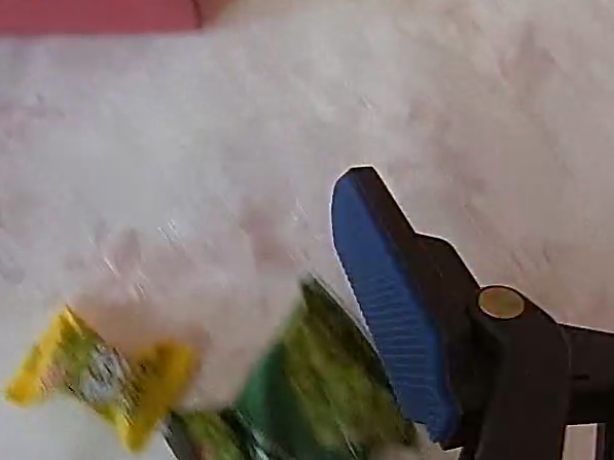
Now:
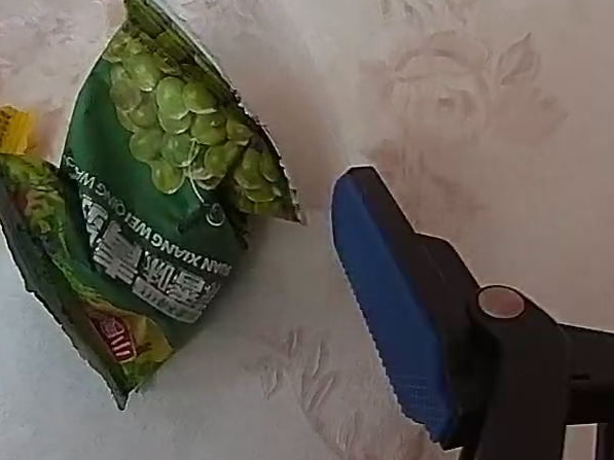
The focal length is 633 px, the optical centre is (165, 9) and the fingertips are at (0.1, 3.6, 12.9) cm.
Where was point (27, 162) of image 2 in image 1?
[204, 415]
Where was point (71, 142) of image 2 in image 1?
[246, 403]
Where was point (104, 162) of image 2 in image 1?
[275, 422]
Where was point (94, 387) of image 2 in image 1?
out of view
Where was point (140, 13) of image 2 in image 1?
[315, 302]
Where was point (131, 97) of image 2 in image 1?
[301, 370]
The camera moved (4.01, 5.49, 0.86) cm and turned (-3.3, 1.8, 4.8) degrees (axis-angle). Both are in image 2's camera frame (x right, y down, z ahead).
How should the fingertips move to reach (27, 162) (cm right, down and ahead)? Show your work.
Same point in image 1: (204, 415)
Lens distortion: too large to triangulate
Depth: about 11.9 cm
Right of the camera: about -2.7 cm
Down from the camera: about 3.0 cm
From the fingertips = (right, down, depth) - fingertips = (-2.7, 3.0, 11.9) - (0.1, 3.6, 12.9) = (-2.8, -0.6, -1.0) cm
Between the fingers? maybe
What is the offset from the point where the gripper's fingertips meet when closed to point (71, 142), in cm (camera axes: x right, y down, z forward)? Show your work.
Same point in image 1: (246, 403)
Lens distortion: too large to triangulate
Depth: about 11.6 cm
Right of the camera = (x - centre x) * depth / focal length = (71 - 165) * 11.6 / 633 = -1.7 cm
Down from the camera = (y - centre y) * depth / focal length = (142 - 9) * 11.6 / 633 = 2.4 cm
From the fingertips = (right, down, depth) - fingertips = (-1.7, 2.4, 11.6) - (0.1, 3.6, 12.9) = (-1.8, -1.2, -1.3) cm
Between the fingers? maybe
